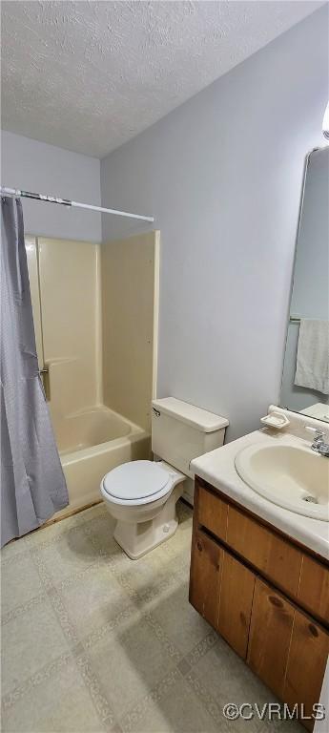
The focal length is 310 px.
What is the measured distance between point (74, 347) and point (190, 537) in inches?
65.1

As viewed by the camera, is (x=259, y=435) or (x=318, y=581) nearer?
(x=318, y=581)

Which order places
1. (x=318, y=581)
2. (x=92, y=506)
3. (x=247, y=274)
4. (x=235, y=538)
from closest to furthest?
(x=318, y=581), (x=235, y=538), (x=247, y=274), (x=92, y=506)

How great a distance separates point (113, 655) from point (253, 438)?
3.27 feet

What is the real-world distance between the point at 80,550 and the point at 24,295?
140cm

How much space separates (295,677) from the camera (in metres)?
0.89

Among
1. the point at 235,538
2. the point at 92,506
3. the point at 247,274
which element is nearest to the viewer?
the point at 235,538

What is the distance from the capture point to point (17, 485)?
1.66 m

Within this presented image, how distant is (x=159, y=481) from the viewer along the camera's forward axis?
1.61 meters

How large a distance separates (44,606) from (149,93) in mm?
2544

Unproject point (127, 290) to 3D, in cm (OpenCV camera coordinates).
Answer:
(-28, -56, 229)

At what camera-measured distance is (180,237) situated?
1812 millimetres

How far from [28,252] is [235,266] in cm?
152

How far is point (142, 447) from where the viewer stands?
7.30ft

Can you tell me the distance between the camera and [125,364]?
243 cm

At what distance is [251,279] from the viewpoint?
4.82 ft

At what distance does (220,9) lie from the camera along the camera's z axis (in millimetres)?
1139

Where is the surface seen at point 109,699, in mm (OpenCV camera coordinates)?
(-191, 1148, 1065)

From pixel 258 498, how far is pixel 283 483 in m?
0.36

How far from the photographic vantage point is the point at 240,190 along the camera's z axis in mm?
1462

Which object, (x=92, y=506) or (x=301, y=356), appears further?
(x=92, y=506)

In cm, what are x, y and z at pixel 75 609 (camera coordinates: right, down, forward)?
(-39, 107, 136)

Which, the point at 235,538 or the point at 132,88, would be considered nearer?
the point at 235,538
